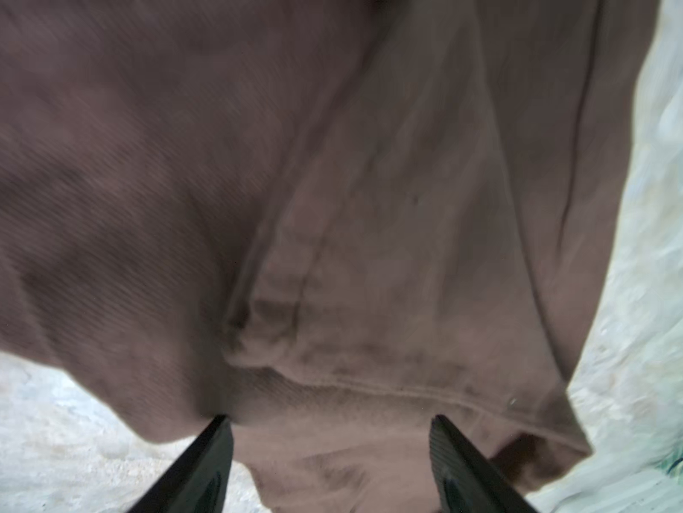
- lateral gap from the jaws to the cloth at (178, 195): left 4.0 cm
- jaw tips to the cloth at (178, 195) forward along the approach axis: 1.7 cm
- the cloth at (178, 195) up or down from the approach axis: up
